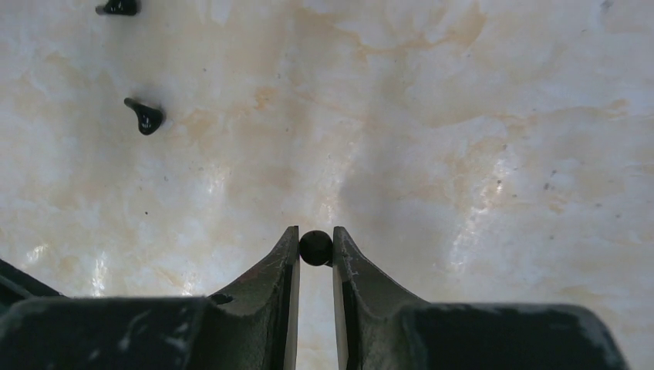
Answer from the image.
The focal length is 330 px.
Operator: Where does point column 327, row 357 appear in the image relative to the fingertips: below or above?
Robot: Below
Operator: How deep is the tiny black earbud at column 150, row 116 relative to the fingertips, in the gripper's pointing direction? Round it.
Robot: Around 8 centimeters
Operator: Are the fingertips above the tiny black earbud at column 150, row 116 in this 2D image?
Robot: No
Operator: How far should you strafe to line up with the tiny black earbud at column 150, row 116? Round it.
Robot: Left 10 centimeters
